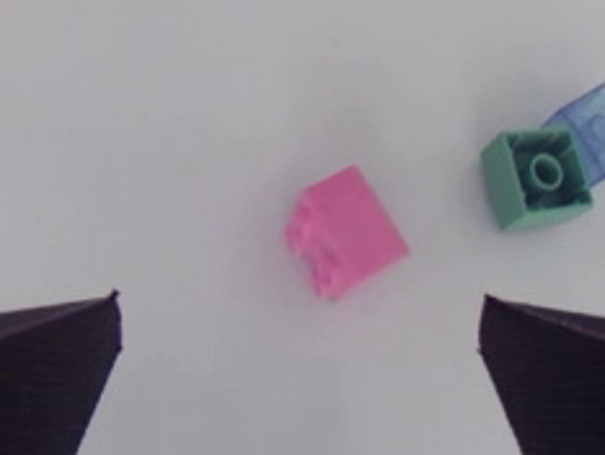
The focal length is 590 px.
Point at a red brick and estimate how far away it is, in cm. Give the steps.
Position in the image: (350, 231)
Endpoints: (309, 188), (368, 279)
Apparent size = √((368 - 309)² + (279 - 188)²) = 108 px
Physical size ≈ 3.1 cm
Distance from the camera = focal length · physical size / apparent size = 590 · 3.1 / 108 = 16.9 cm
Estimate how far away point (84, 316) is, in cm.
8.6
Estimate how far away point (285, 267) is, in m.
0.189
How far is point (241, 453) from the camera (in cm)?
16.2
